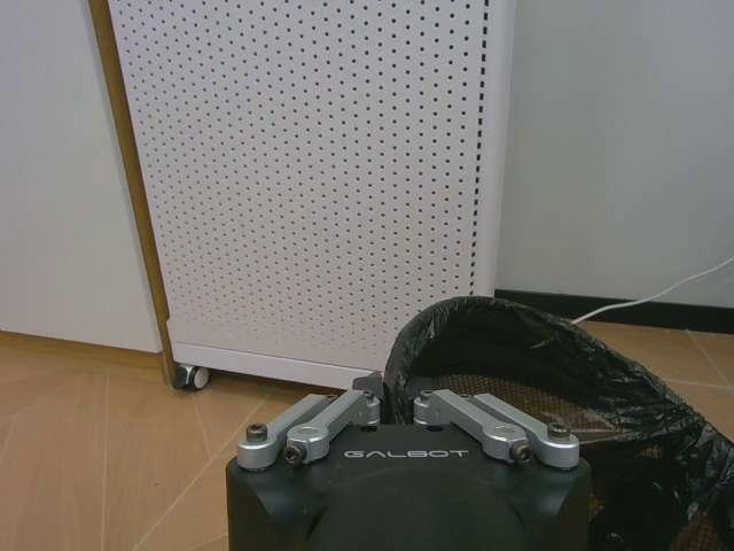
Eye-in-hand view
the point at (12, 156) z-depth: 750 millimeters
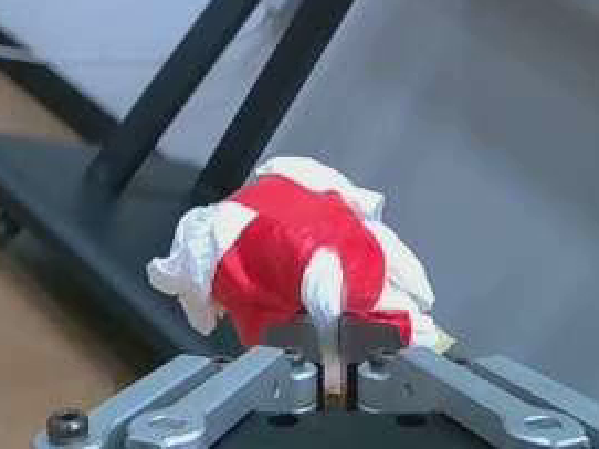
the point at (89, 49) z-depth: 1282 millimeters
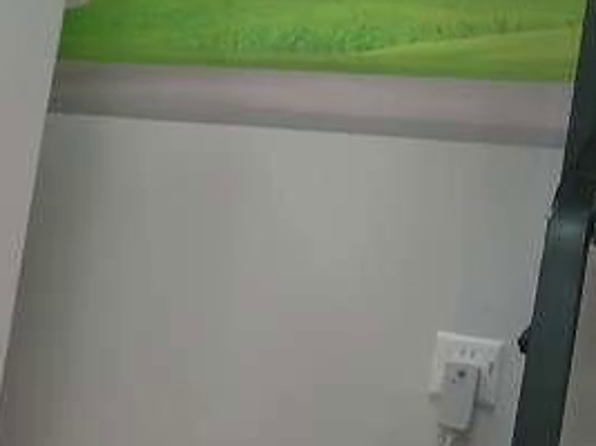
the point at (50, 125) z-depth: 1362 millimeters
